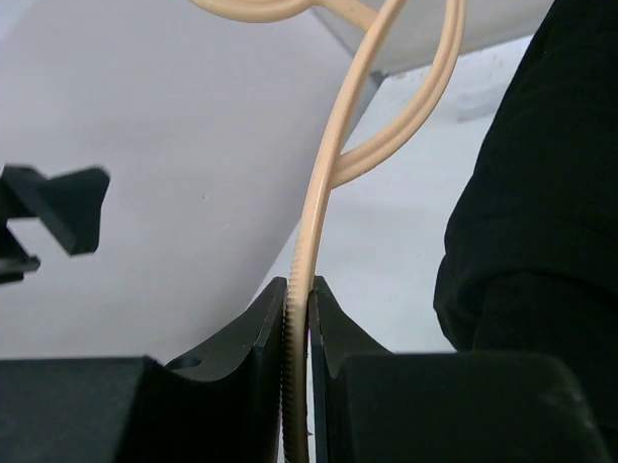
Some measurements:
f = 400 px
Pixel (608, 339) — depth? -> 13.8 cm
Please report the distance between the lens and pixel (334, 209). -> 71.9 cm
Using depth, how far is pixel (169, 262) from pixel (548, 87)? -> 69.9 cm
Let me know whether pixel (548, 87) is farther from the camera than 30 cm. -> No
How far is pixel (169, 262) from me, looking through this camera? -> 76.1 cm
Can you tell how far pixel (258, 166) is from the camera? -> 82.9 cm
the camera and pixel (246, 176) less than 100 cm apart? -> Yes
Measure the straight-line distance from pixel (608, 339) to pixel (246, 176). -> 73.4 cm
